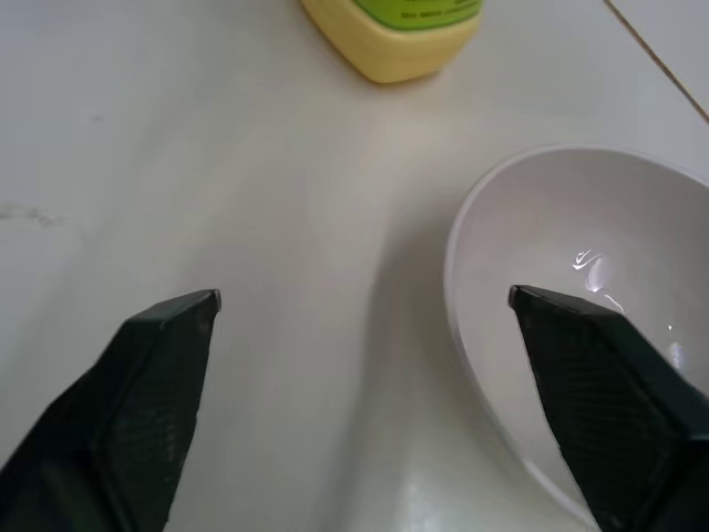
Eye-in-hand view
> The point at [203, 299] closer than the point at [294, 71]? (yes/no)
yes
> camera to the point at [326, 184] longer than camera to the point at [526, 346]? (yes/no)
yes
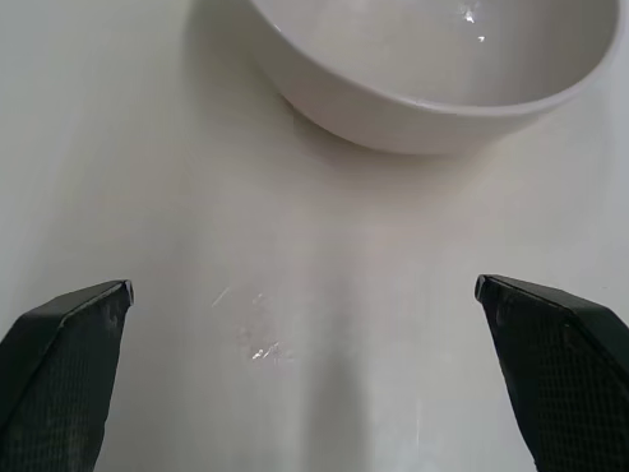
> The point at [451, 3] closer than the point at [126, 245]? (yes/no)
no
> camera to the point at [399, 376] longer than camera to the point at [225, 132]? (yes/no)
no
